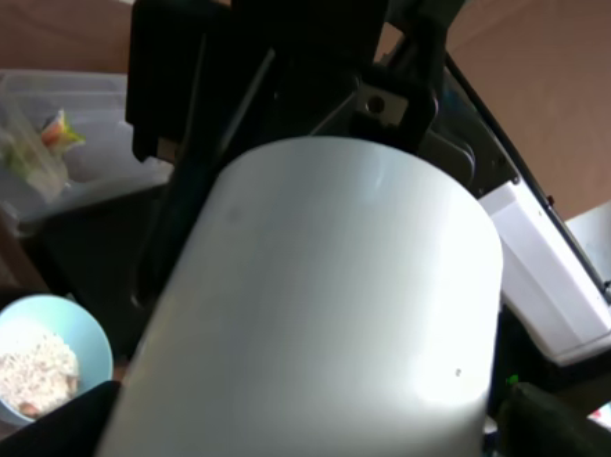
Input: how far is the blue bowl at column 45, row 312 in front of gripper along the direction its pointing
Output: 28.8cm
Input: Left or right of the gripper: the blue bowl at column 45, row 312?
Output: left
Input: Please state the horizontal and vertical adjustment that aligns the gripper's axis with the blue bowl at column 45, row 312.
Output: left 25.3cm, then down 17.1cm
